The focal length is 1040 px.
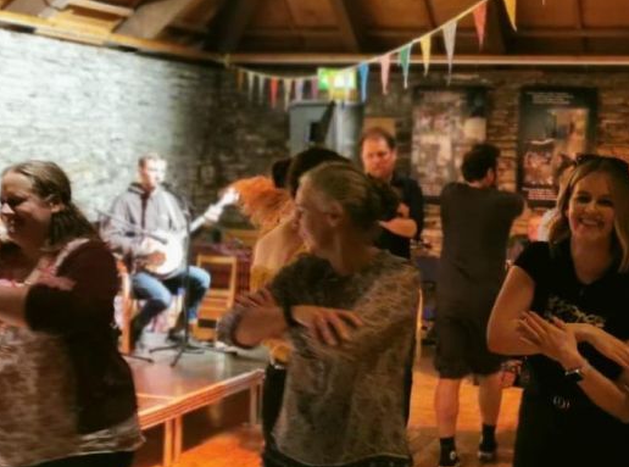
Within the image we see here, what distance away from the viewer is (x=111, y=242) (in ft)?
23.8

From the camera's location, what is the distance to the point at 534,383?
2.43 metres

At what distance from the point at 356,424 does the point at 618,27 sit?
7.82 meters

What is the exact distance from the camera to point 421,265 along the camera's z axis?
904cm

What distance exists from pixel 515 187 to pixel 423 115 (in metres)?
1.15

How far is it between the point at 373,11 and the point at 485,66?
1194 mm

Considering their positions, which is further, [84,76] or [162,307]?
[84,76]

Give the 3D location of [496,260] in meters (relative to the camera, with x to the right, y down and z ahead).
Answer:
(0.86, 0.13, 4.83)

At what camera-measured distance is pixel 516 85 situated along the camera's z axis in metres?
9.85

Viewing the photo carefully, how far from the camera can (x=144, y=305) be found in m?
7.24

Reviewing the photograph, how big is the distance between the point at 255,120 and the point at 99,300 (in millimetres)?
8532

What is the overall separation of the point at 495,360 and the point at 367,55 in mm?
5719

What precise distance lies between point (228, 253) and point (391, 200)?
7458mm

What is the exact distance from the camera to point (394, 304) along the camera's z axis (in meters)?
2.19

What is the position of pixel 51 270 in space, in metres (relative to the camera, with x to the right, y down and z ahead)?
(-0.61, 0.09, 2.58)

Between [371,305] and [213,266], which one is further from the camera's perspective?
[213,266]

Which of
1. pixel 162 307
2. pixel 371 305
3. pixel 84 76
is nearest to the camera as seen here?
pixel 371 305

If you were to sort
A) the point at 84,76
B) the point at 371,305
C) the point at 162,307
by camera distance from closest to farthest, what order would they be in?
1. the point at 371,305
2. the point at 162,307
3. the point at 84,76

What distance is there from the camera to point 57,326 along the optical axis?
247 cm

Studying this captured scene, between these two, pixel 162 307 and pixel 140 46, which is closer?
pixel 162 307

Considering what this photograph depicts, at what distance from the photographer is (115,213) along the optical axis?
7378mm

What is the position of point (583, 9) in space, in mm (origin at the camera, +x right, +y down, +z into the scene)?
(2411, -2022, 9151)

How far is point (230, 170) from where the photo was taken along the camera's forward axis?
1116cm
